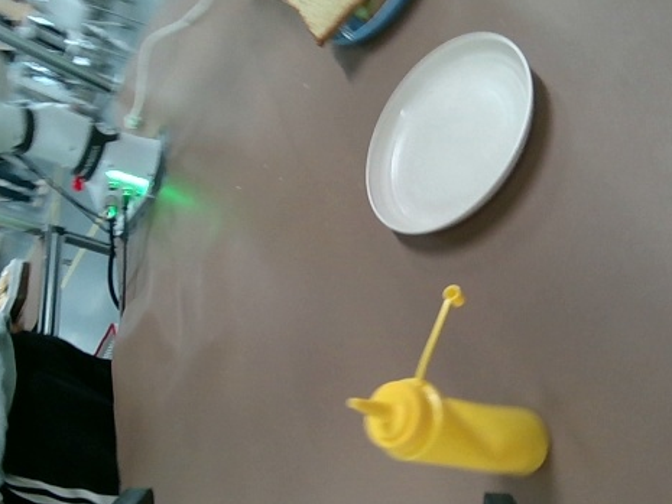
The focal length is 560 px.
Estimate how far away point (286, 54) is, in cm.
87.7
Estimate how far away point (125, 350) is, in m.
1.067
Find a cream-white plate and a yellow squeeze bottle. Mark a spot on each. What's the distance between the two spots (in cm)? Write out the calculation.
Cream-white plate: at (451, 132), depth: about 54.0 cm
Yellow squeeze bottle: at (419, 425), depth: about 30.7 cm
Offset across the image: about 23.8 cm
Depth offset = 54.0 - 30.7 = 23.3 cm
Total distance = sqrt(offset across the image^2 + depth offset^2) = sqrt(23.8^2 + 23.3^2) = 33.3 cm
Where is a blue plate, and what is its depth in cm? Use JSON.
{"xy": [354, 31], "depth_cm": 70.1}
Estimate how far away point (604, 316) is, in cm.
38.5
